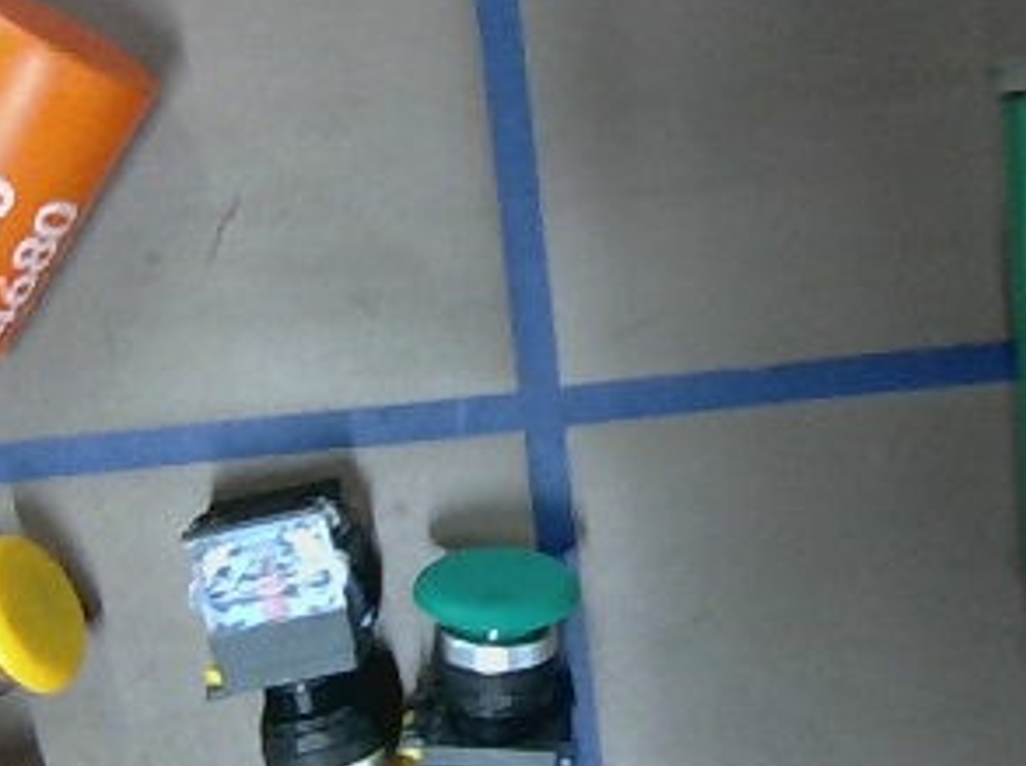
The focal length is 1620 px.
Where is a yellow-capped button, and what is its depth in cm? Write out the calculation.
Position in the image: (22, 603)
Opposite edges: (24, 536), (24, 687)
Size in the image = 687 - 536 = 151 px
Real size ≈ 3.6 cm
Depth = focal length · real size / size in the image = 1620 · 3.6 / 151 = 38.6 cm
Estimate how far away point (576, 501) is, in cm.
39.7
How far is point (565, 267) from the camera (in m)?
0.386
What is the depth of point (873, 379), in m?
0.391
